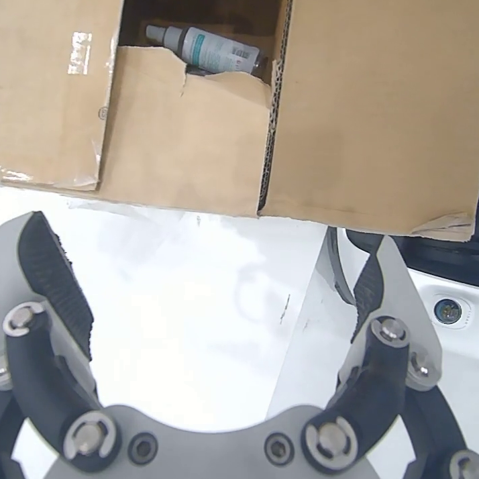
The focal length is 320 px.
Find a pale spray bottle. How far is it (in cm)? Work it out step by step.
Pixel: (209, 51)
Edge pixels: (145, 31), (263, 69)
Size in the image = √((263 - 145)² + (69 - 31)²) = 124 px
Physical size ≈ 14.5 cm
Distance = focal length × physical size / size in the image = 320 × 14.5 / 124 = 37.4 cm
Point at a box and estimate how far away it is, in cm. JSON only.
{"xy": [375, 33], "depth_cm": 19.1}
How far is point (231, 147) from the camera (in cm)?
23.6
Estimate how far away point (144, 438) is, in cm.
6.1
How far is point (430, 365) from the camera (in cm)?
8.0
